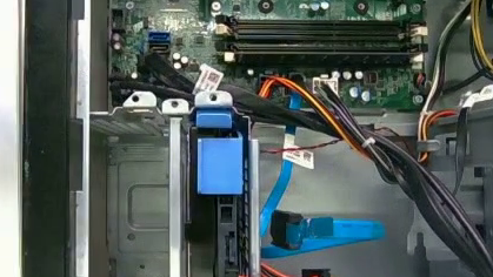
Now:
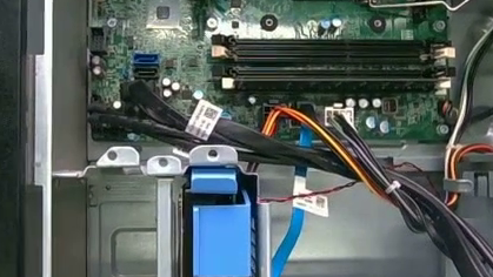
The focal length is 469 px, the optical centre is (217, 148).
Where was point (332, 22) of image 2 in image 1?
[321, 6]
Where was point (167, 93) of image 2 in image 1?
[177, 65]
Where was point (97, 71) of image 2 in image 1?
[117, 46]
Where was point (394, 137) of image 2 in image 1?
[375, 106]
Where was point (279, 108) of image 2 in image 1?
[273, 78]
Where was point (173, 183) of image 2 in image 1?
[182, 122]
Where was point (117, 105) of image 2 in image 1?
[134, 75]
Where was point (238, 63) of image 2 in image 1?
[238, 41]
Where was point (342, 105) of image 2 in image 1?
[328, 76]
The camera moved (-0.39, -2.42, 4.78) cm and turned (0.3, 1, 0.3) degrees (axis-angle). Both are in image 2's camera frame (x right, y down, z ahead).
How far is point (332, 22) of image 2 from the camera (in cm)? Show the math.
Match in image 1: (321, 6)
Lens distortion: small
With the camera's turn undone = (321, 6) rotated by (-0.3, -1, -0.3) degrees = (312, 9)
Parallax in x = 312 - 332 = -20 px
Pixels from centre = 312 - 217 = 95 px
Depth = (focal length * move right - pixels from centre * move ahead) / parallax = (469 * (-0.39) - 95 * 4.78) / (-20) = (-182.91 - 454.1) / (-20) = -637.01 / (-20) = 31.9 cm
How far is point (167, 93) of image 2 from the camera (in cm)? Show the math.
Match in image 1: (177, 65)
Lens distortion: small
With the camera's turn undone = (177, 65) rotated by (-0.3, -1, -0.3) degrees = (168, 68)
Parallax in y = 68 - 93 = -25 px
Pixels from centre = 68 - 148 = -80 px
Depth = (focal length * move down - pixels from centre * move ahead) / parallax = (469 * (-2.42) - (-80) * 4.78) / (-25) = (-1134.98 - (-382.4)) / (-25) = -752.58 / (-25) = 30.1 cm
